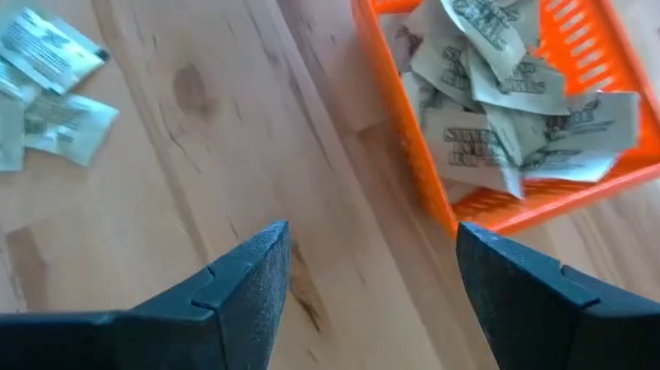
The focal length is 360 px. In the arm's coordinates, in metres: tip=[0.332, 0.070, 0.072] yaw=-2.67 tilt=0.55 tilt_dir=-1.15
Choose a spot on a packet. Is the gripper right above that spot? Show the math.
Packet: at (69, 119)
Going straight down, the gripper lands at: (358, 238)
Error right in the picture ≈ -0.155 m
Error up in the picture ≈ 0.061 m
Picture right, in the arm's axes = (cos(yaw), sin(yaw)) = (cos(-2.67), sin(-2.67)) = (-0.891, -0.454)
Picture up, in the arm's axes = (-sin(yaw), cos(yaw)) = (0.454, -0.891)
Move = error right · picture right + error up · picture up = -0.155 · (-0.891, -0.454) + 0.061 · (0.454, -0.891) = (0.166, 0.016) m
Target = tip + move = (0.332, 0.070) + (0.166, 0.016) = (0.498, 0.086) m
Length of the move = √(0.166² + 0.016²) = 0.167 m
Lined up (within 0.02 m)? 0.167 ≥ 0.02, so no
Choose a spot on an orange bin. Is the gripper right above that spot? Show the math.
Orange bin: at (585, 47)
Going straight down, the gripper lands at: (358, 238)
Error right in the picture ≈ 0.111 m
Error up in the picture ≈ 0.093 m
Picture right, in the arm's axes = (cos(yaw), sin(yaw)) = (cos(-2.67), sin(-2.67)) = (-0.891, -0.454)
Picture up, in the arm's axes = (-sin(yaw), cos(yaw)) = (0.454, -0.891)
Move = error right · picture right + error up · picture up = 0.111 · (-0.891, -0.454) + 0.093 · (0.454, -0.891) = (-0.057, -0.133) m
Target = tip + move = (0.332, 0.070) + (-0.057, -0.133) = (0.275, -0.063) m
Length of the move = √((-0.057)² + (-0.133)²) = 0.145 m
Lined up (within 0.02 m)? 0.145 ≥ 0.02, so no
